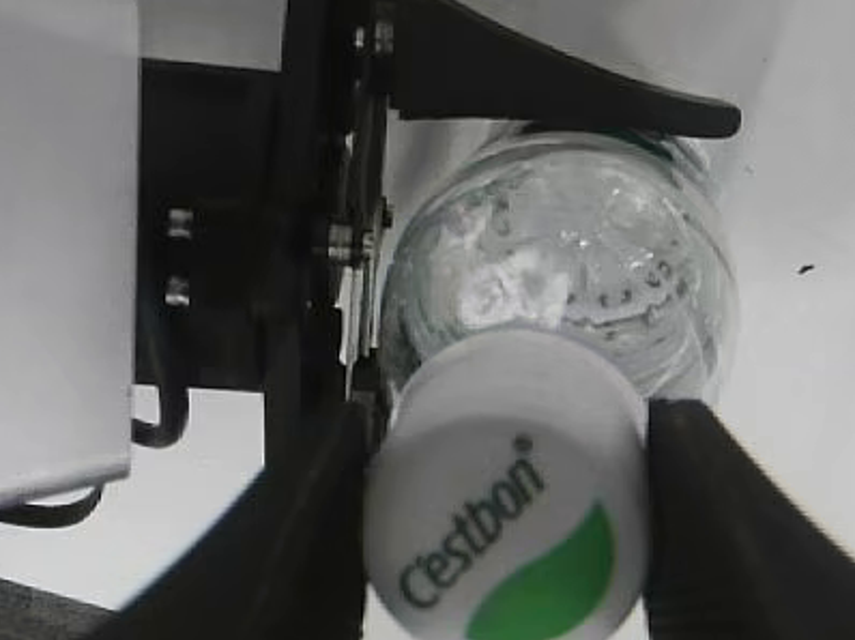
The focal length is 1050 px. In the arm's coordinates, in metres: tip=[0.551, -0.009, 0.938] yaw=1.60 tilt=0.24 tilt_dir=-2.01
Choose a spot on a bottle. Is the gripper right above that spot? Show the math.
Bottle: at (561, 293)
Spot straight below the gripper: (510, 479)
Offset right in the image ≈ -0.001 m
Offset up in the image ≈ 0.006 m
Image right, in the arm's axes = (cos(yaw), sin(yaw)) = (cos(1.60), sin(1.60)) = (-0.029, 1.000)
Image up, in the arm's axes = (-sin(yaw), cos(yaw)) = (-1.000, -0.029)
Move = offset right · image right + offset up · image up = -0.001 · (-0.029, 1.000) + 0.006 · (-1.000, -0.029) = (-0.006, -0.001) m
Target = tip + move = (0.551, -0.009) + (-0.006, -0.001) = (0.545, -0.010) m
Length of the move = √((-0.006)² + (-0.001)²) = 0.006 m
Lined up (within 0.02 m)? 0.006 < 0.02, so yes
